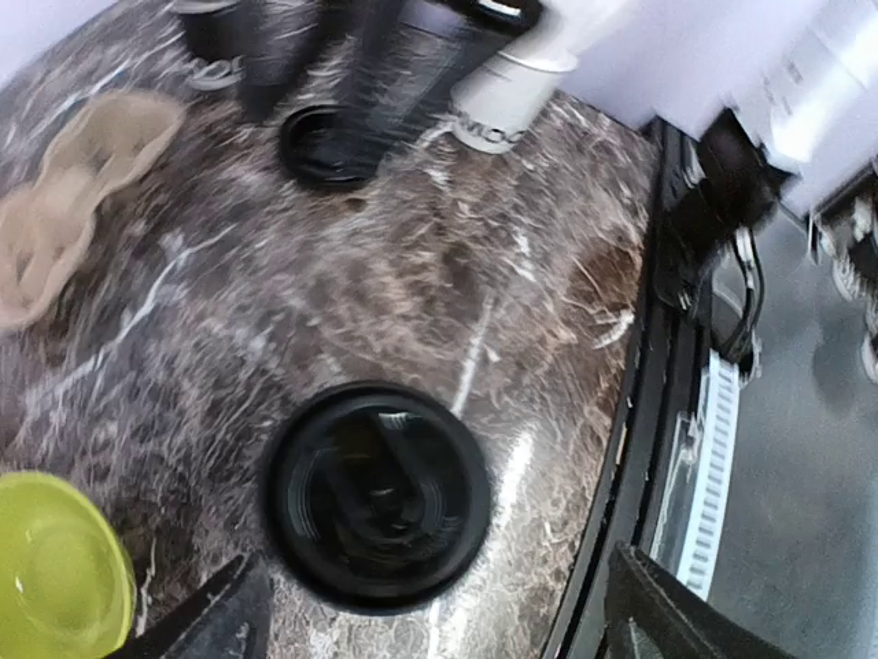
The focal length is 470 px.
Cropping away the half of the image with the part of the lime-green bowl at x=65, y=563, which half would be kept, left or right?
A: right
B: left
A
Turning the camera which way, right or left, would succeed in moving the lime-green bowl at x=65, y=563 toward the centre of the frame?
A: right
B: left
B
